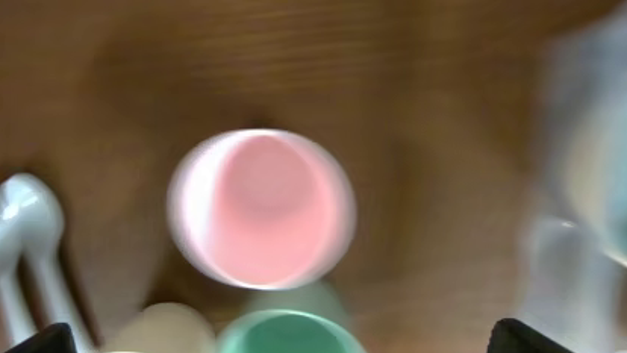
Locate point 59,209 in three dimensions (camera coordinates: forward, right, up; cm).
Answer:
(32.2, -17.1, -2.2)

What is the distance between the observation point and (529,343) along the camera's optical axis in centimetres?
8.4

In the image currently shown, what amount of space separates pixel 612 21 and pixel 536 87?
0.188 ft

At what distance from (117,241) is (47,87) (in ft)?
0.36

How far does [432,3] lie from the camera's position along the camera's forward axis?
0.30 meters

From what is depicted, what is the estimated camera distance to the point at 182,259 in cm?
32.7

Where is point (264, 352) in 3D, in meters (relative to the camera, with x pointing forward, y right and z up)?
(0.303, -0.031, -0.109)

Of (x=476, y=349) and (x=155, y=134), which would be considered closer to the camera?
(x=155, y=134)

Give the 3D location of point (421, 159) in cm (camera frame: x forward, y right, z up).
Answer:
(31.5, 6.8, 1.1)

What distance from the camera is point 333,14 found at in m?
0.30

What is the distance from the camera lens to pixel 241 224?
1.015ft

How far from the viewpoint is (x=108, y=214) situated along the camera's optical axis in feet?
1.06

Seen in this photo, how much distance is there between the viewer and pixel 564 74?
30.6cm

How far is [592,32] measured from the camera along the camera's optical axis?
30.2cm

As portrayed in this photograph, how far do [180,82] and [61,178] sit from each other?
10.4cm

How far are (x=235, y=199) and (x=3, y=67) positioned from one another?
173mm

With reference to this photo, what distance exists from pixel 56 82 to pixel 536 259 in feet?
1.09

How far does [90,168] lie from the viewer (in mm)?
317

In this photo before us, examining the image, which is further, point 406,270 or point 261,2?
point 406,270

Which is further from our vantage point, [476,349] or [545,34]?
[476,349]

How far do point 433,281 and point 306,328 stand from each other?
9.0cm
